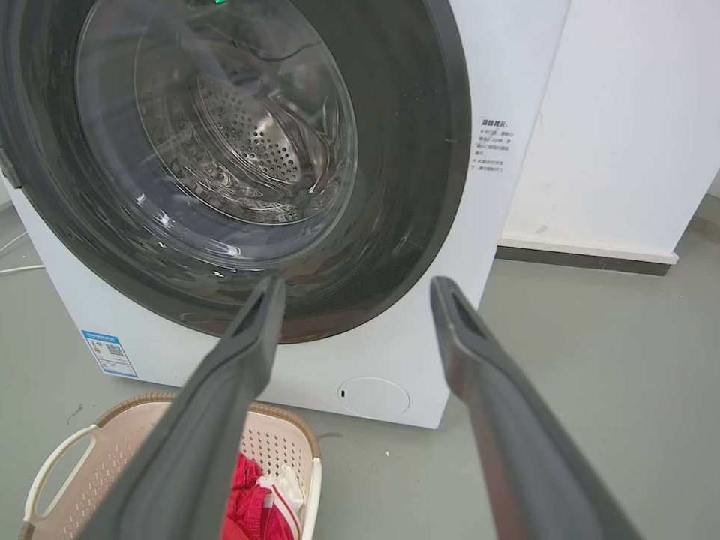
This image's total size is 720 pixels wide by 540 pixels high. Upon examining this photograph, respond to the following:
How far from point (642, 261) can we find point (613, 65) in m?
0.519

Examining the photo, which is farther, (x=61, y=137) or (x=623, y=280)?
(x=623, y=280)

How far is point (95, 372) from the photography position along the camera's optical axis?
713 mm

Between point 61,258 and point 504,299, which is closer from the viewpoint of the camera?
point 61,258

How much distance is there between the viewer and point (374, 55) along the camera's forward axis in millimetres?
280

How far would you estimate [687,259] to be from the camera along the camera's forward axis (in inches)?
42.13

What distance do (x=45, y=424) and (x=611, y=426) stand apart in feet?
3.251

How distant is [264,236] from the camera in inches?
17.98

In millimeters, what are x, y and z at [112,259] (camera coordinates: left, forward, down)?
(308, 450, -13)

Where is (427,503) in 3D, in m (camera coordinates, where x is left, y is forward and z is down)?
(-0.099, 0.549, 0.344)

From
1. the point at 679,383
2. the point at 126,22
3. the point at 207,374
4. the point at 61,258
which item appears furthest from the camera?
the point at 679,383

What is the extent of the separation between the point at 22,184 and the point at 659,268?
1335 mm

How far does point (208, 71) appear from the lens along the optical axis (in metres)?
0.375

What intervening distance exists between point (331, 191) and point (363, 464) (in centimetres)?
44.0

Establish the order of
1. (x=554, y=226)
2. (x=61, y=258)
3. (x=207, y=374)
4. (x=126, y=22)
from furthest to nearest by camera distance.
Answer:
(x=554, y=226), (x=61, y=258), (x=126, y=22), (x=207, y=374)

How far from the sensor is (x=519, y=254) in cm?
104.9

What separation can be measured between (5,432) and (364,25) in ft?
2.761

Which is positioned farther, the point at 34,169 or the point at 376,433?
the point at 376,433

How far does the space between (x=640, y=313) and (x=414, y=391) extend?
67.1 centimetres

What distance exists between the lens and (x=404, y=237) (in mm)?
358

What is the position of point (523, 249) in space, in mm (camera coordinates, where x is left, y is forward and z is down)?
(-449, 1038, -59)

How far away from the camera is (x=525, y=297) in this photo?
36.54 inches

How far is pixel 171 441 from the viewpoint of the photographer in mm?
66
